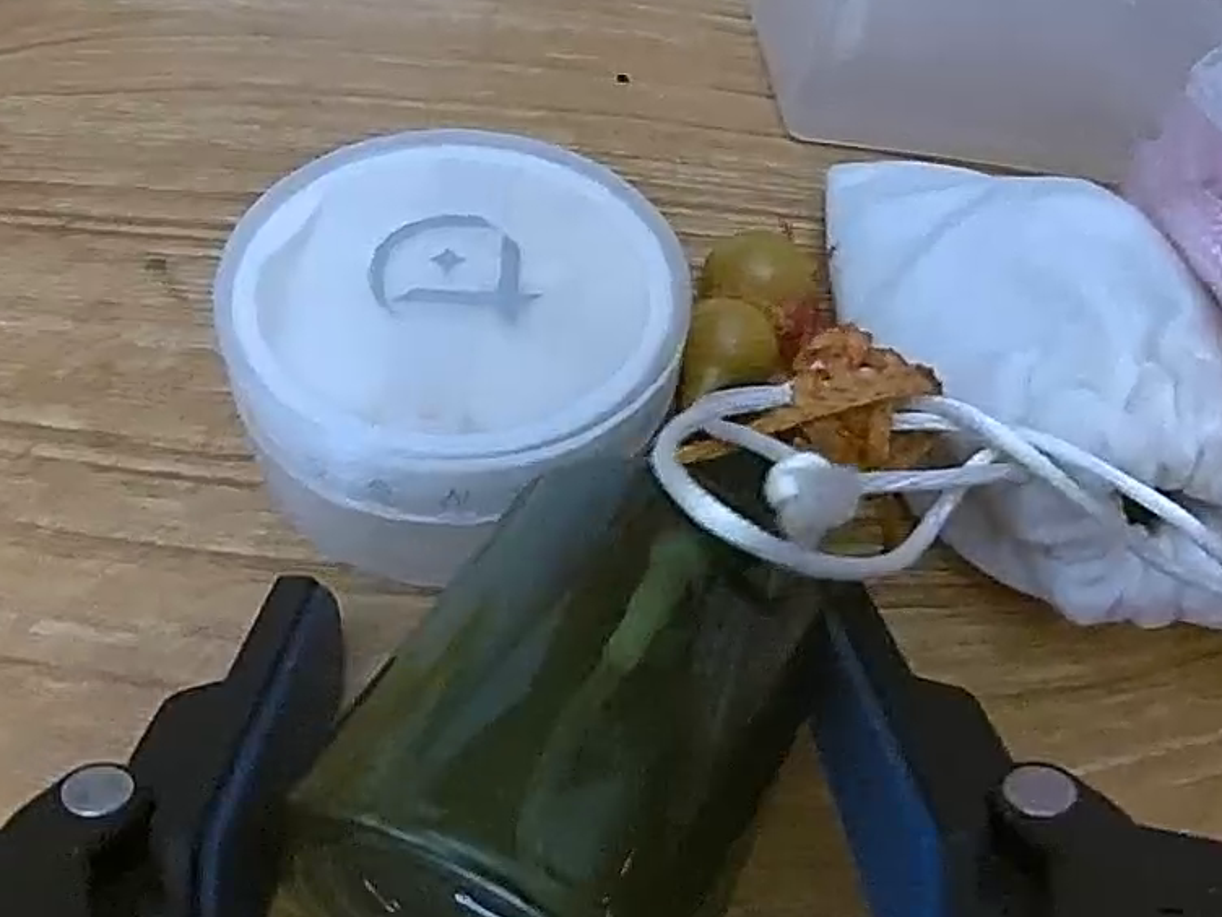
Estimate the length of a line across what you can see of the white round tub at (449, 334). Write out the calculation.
True size ≈ 6.9 cm
Edges: (252, 449), (653, 204)
Size in pixels = √((653 - 252)² + (449 - 204)²) = 470 px
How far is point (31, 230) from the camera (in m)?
0.173
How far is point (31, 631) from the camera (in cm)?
12.1
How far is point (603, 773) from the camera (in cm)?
7.9
